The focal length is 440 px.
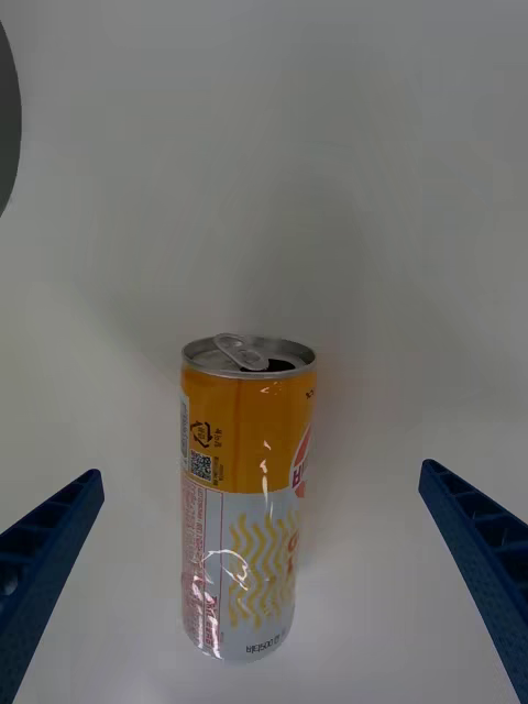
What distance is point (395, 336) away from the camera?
0.569 feet

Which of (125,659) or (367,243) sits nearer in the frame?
(367,243)

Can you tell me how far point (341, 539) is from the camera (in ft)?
0.675

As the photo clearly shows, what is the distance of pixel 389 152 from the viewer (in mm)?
157

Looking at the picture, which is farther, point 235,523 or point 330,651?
point 330,651

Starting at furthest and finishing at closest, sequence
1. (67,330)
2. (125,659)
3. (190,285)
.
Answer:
(125,659) > (67,330) > (190,285)

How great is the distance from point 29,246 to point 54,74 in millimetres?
84

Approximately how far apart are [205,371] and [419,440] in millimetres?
96

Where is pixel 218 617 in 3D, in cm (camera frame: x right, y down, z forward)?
(-1.7, 10.7, 17.5)

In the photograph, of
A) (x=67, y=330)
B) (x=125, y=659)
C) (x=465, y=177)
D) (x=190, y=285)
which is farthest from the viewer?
(x=125, y=659)

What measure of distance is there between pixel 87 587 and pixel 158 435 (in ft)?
0.457

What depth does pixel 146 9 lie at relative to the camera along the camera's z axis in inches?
6.94

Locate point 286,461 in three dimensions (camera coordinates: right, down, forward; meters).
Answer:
(0.010, 0.039, 0.158)

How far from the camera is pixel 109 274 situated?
216 mm

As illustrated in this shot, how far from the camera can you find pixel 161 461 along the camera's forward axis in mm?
234

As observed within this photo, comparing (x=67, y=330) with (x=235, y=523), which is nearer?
(x=235, y=523)

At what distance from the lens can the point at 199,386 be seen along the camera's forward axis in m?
0.153

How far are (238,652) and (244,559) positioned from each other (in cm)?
4.8

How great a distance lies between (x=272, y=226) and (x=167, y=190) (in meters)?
0.052

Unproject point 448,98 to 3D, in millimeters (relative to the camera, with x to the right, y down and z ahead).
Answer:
(65, -88, 147)

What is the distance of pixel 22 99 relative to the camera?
0.686 feet

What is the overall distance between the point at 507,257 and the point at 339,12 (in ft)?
0.348

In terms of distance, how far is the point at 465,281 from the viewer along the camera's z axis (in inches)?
6.26
